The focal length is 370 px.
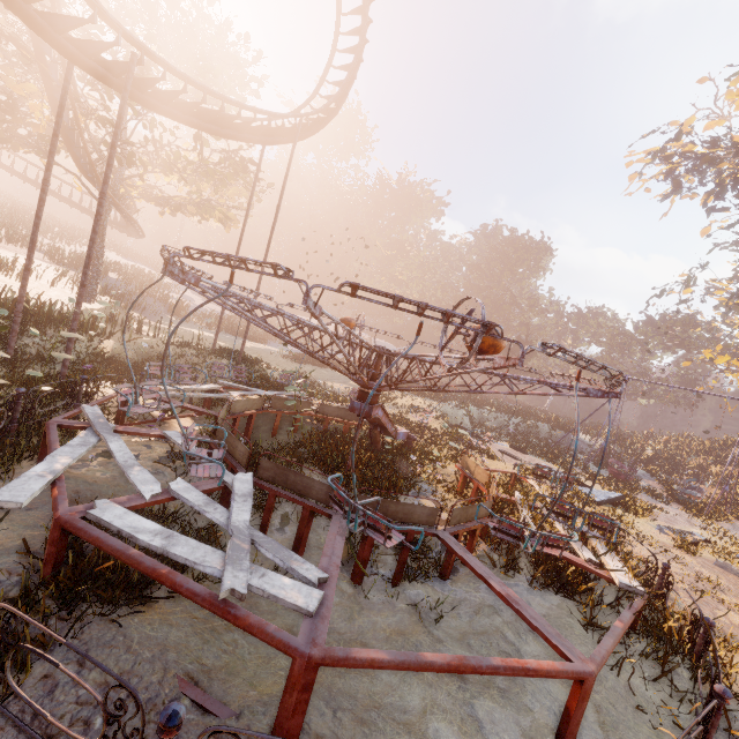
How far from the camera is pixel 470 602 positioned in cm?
612

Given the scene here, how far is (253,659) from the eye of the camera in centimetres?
443

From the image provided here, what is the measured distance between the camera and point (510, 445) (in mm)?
22156

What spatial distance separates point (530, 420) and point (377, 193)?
174ft

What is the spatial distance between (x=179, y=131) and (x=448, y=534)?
64585 mm

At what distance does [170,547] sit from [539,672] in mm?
4123

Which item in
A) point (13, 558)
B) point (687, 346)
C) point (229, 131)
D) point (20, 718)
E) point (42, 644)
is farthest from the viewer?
point (687, 346)

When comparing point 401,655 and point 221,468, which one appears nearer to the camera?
point 401,655

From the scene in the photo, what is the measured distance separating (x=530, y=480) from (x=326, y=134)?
7011cm

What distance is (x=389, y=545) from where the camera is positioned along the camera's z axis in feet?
14.1

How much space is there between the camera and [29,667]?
3.28m

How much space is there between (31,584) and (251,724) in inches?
114

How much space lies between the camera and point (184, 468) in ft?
25.5

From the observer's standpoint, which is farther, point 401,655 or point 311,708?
point 311,708

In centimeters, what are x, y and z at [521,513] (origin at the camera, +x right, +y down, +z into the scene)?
(338, 320, 822)

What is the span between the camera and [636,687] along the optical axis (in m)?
5.19

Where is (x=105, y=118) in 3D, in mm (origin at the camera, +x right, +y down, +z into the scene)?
(-12440, -11841, 17422)

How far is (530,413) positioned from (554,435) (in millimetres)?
4187

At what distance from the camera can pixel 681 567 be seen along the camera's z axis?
9.59 metres

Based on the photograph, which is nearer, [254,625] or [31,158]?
[254,625]

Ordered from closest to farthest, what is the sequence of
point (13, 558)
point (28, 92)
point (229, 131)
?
point (13, 558), point (229, 131), point (28, 92)

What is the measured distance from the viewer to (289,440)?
36.1 ft

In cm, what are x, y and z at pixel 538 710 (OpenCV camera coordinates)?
(202, 408, 442)
